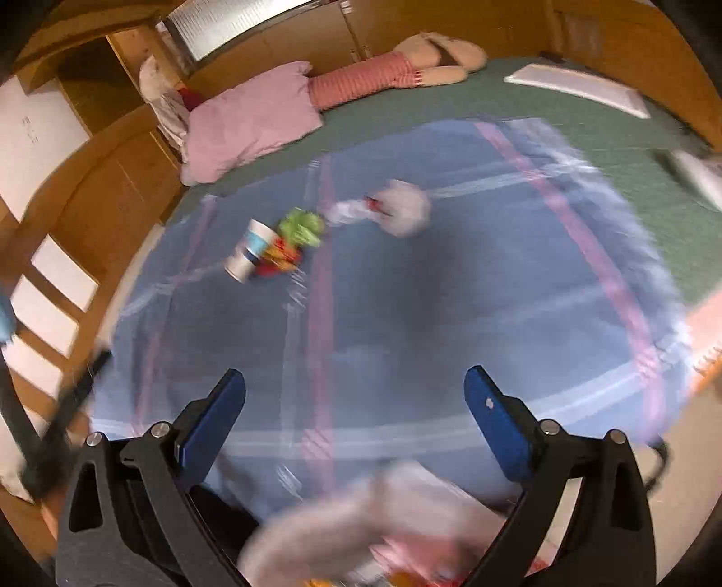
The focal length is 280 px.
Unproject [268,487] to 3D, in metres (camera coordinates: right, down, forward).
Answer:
(-0.089, 0.194, 0.218)

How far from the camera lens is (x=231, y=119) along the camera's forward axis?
2.498 ft

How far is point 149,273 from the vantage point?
0.584 metres

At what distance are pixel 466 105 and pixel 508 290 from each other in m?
0.578

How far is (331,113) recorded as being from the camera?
2.692ft

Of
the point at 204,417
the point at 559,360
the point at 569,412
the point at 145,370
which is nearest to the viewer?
the point at 204,417

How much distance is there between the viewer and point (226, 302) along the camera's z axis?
39.6cm

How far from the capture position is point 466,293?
0.267 metres

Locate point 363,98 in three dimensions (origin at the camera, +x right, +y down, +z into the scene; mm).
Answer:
(21, -708, 830)

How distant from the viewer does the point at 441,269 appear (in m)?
0.296

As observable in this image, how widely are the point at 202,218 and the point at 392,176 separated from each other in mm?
495

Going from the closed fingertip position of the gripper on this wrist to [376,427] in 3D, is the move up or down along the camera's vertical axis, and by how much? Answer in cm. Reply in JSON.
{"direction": "down", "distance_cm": 7.9}

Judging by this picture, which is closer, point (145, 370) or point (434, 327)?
point (434, 327)

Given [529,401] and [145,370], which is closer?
[529,401]

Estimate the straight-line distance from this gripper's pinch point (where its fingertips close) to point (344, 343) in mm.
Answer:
155

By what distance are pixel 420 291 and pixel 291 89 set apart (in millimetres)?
896

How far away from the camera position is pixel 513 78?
605 millimetres

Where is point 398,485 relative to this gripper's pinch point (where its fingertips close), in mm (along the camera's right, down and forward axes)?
(27, 98, 31)

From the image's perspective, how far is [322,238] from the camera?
1.310ft

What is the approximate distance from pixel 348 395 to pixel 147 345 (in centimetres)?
42.3

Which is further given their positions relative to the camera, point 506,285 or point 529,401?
point 506,285

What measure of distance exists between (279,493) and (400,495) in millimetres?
137

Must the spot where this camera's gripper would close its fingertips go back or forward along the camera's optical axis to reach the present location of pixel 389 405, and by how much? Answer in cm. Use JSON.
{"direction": "forward", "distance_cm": 10.0}

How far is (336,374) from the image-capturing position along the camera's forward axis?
0.868 feet

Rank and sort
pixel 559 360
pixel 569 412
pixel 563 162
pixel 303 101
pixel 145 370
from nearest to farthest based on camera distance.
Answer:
1. pixel 569 412
2. pixel 559 360
3. pixel 563 162
4. pixel 145 370
5. pixel 303 101

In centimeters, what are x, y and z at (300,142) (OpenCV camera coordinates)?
(-16.9, -44.6, 72.1)

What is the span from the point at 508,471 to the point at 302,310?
292 mm
